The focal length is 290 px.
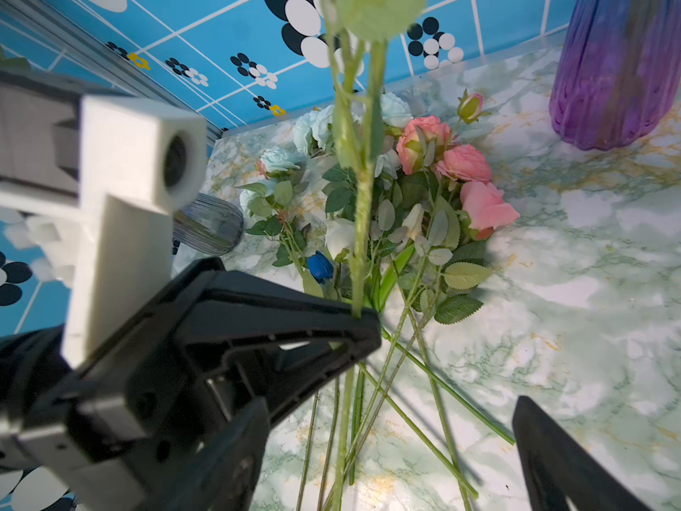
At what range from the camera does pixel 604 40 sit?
0.193m

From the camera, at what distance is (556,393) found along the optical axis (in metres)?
0.244

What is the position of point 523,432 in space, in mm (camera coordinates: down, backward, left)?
(48, -77, -53)

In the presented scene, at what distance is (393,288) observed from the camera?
36.8cm

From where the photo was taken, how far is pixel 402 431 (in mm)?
314

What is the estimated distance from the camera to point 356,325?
5.25 inches

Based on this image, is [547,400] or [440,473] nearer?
[547,400]

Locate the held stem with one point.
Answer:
(360, 220)

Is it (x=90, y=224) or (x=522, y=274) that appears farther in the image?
(x=522, y=274)

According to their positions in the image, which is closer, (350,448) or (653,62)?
(653,62)

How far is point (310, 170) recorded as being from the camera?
1.755 ft

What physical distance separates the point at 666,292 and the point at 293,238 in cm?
46.3

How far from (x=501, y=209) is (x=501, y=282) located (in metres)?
0.077

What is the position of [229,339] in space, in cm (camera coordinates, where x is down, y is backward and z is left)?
(3.1, -12.1, 4.2)

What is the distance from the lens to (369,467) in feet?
1.064

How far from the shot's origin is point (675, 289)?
213 mm

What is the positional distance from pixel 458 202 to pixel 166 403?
311mm

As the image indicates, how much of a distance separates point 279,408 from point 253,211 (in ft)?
1.367
